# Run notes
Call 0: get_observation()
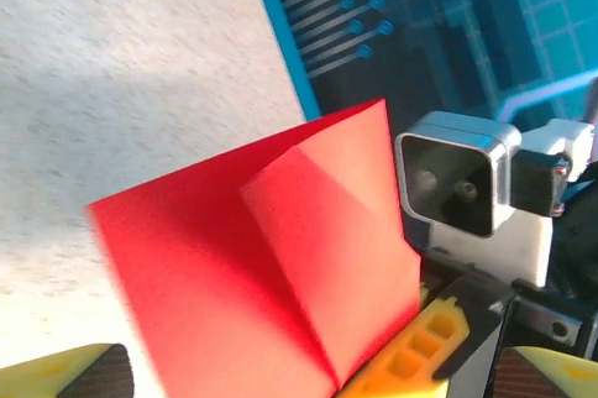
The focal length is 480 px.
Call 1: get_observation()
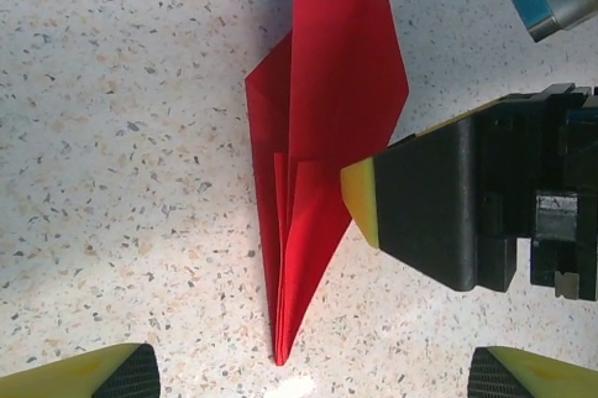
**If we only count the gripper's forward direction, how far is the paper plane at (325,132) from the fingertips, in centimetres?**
15.7

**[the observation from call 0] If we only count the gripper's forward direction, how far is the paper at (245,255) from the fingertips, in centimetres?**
3.4

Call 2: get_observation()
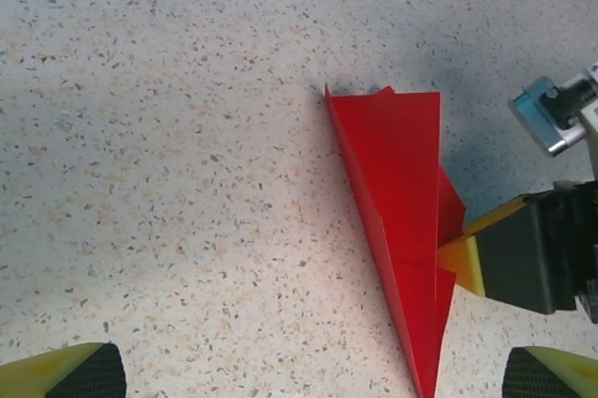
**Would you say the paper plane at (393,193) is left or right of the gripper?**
right

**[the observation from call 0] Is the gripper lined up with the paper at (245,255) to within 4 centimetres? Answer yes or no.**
yes

